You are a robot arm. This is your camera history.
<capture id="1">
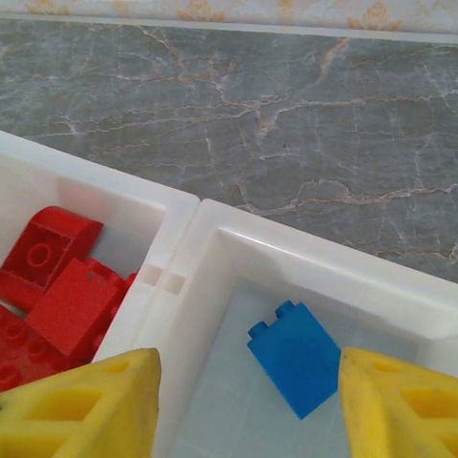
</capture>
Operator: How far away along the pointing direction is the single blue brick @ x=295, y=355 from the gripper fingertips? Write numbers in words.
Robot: Fifty-two millimetres
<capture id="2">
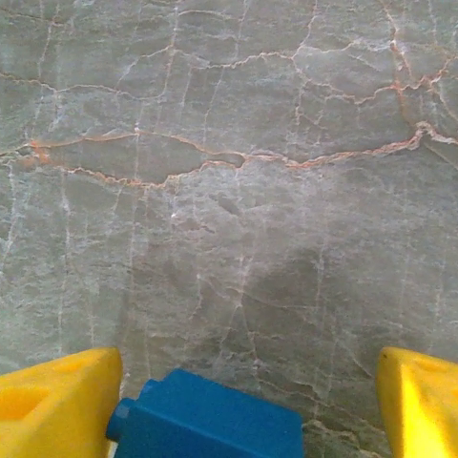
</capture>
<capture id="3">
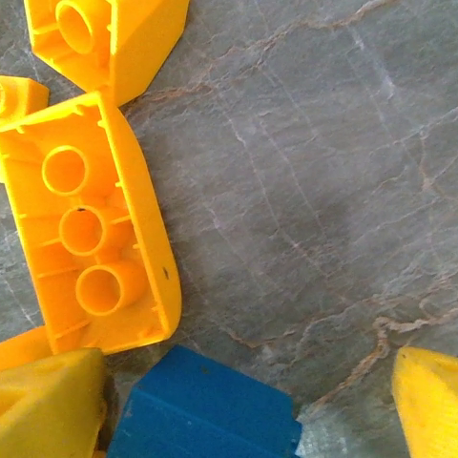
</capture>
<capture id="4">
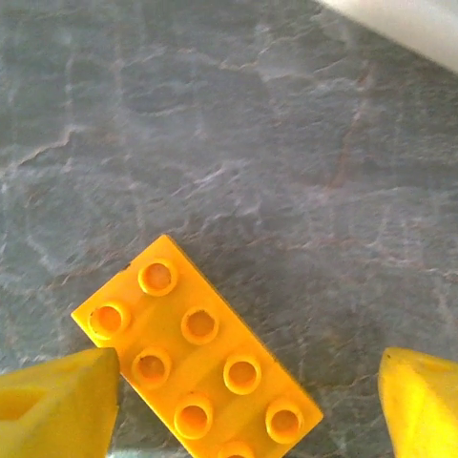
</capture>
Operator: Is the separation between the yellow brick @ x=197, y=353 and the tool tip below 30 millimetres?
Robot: Yes
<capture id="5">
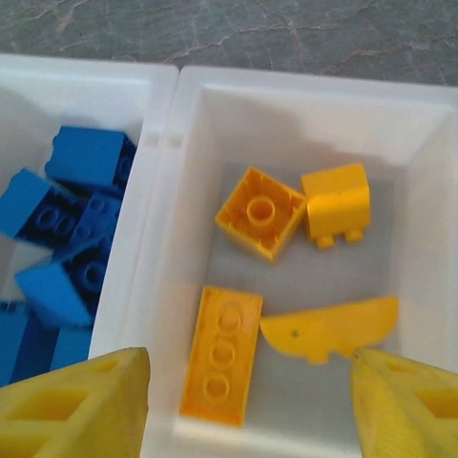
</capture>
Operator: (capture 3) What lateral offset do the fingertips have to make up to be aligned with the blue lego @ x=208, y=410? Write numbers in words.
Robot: Ten millimetres to the left
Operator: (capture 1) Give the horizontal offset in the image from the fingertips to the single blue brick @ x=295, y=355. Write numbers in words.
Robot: Twenty millimetres to the right
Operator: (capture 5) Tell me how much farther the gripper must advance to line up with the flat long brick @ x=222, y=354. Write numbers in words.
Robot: Seventy-one millimetres
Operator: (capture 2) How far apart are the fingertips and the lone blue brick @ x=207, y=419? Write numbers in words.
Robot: Seventeen millimetres
